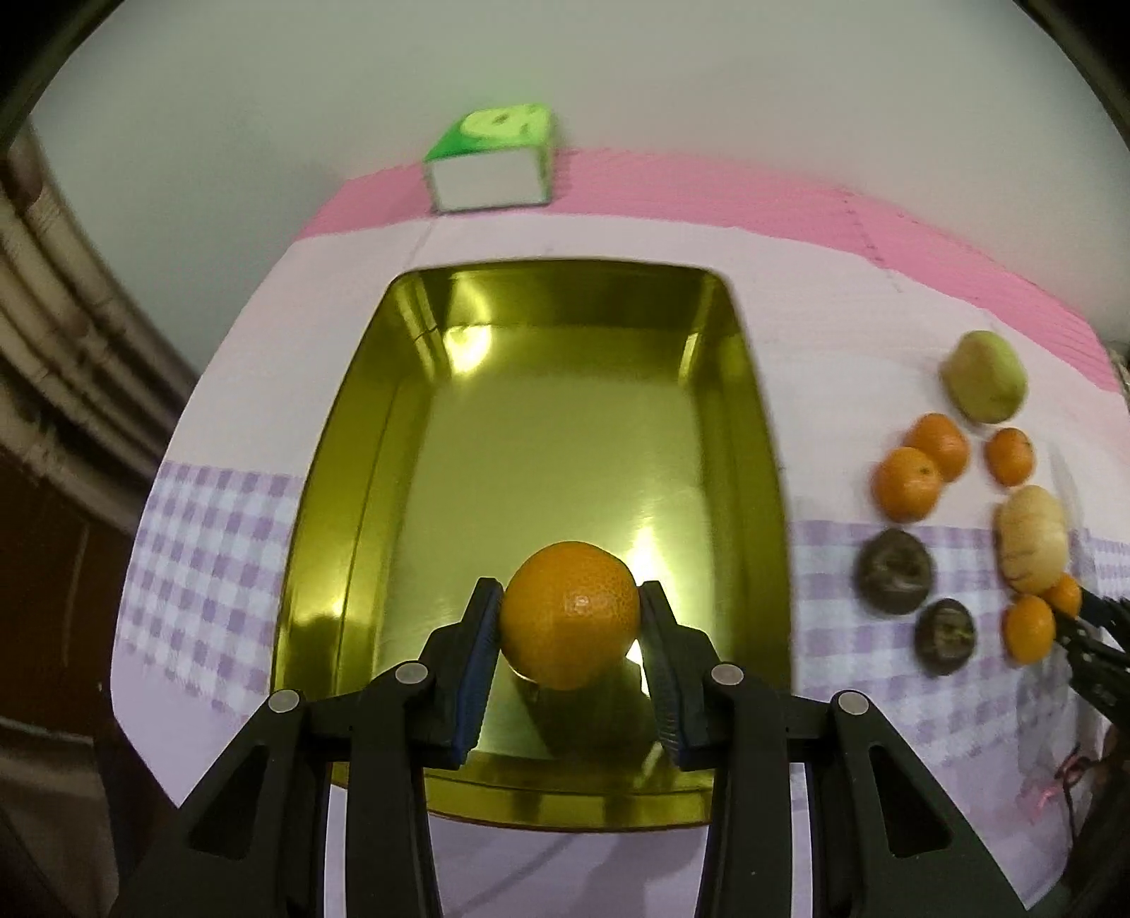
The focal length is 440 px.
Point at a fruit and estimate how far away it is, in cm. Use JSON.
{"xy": [571, 604], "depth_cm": 10.3}
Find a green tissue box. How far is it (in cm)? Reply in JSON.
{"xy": [496, 154], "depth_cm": 26.8}
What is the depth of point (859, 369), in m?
0.227
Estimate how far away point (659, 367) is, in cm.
22.8
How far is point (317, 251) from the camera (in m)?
0.313
